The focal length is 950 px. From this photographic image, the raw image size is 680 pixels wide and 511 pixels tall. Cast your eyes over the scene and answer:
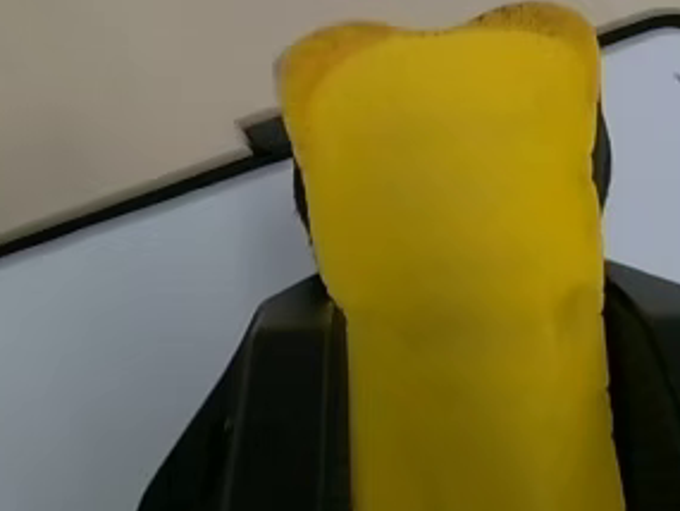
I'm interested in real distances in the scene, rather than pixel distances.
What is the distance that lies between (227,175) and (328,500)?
7.9 cm

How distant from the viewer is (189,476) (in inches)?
2.78

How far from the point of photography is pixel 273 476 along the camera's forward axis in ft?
0.222

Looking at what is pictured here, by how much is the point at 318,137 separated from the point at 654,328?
1.37 inches

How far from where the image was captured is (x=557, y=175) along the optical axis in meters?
0.084

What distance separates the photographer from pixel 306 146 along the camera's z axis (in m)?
0.089

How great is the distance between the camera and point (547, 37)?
8.9 cm

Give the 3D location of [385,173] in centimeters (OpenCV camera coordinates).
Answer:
(0.4, -0.7, 8.5)

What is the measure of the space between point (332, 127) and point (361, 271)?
0.014 m

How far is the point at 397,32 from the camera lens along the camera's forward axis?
9.1cm

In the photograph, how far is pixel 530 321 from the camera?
0.079 metres

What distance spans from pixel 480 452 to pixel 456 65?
3.5 cm

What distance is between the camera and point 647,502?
0.075 metres

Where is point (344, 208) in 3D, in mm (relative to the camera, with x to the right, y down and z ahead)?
(0, -4, 86)

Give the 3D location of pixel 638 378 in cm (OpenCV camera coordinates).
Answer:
(2.5, 1.0, 7.9)

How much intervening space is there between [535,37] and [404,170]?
0.063ft

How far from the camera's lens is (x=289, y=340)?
3.21 inches
